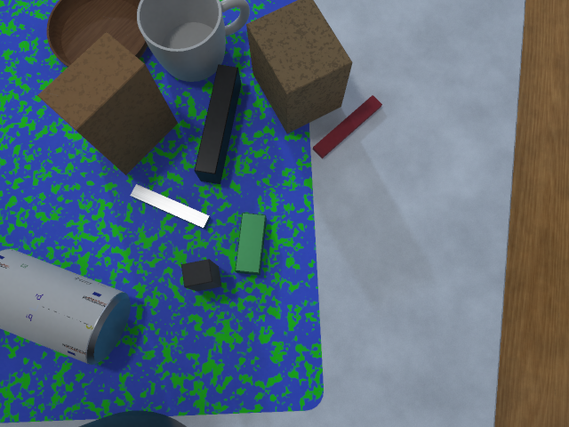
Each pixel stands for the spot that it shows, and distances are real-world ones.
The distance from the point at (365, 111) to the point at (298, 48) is 11.2 cm.
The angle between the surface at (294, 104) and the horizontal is 90 deg.
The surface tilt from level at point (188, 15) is 81 deg.
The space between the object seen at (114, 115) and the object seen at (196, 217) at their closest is 1.9 cm.
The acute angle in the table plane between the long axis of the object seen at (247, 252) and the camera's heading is 7 deg.
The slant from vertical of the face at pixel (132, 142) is 0 deg.
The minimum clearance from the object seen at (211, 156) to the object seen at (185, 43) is 0.8 cm.
